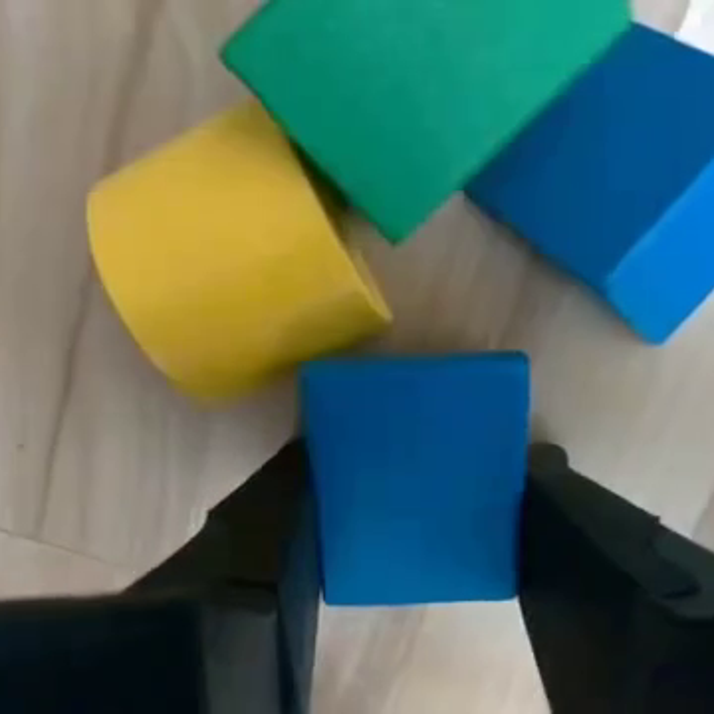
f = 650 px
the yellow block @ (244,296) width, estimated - 0.029 metres
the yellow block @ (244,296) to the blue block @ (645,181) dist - 0.050 metres
